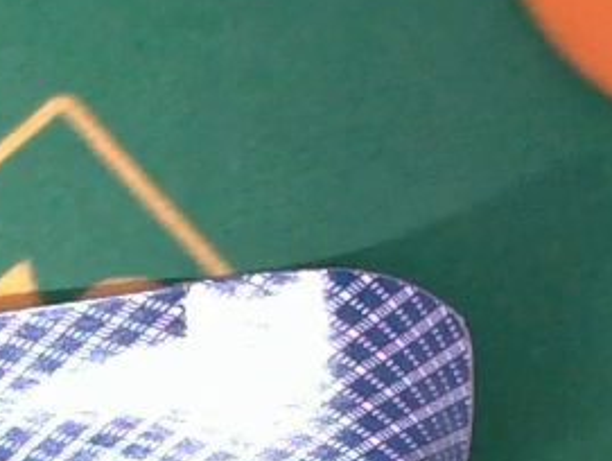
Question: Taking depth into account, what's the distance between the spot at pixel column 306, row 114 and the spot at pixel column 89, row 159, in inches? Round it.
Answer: 1 in

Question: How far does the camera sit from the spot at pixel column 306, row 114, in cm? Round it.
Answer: 9 cm

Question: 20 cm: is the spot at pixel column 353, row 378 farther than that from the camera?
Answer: No

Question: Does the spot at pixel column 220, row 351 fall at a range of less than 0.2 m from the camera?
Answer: Yes

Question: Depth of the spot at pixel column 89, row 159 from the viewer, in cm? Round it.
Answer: 9 cm

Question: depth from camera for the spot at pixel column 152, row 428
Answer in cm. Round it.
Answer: 10 cm

